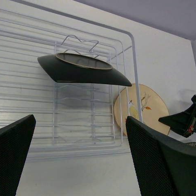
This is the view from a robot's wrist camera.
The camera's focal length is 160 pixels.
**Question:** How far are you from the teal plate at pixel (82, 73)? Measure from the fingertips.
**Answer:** 147 millimetres

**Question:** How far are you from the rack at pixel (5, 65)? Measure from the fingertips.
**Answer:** 313 millimetres

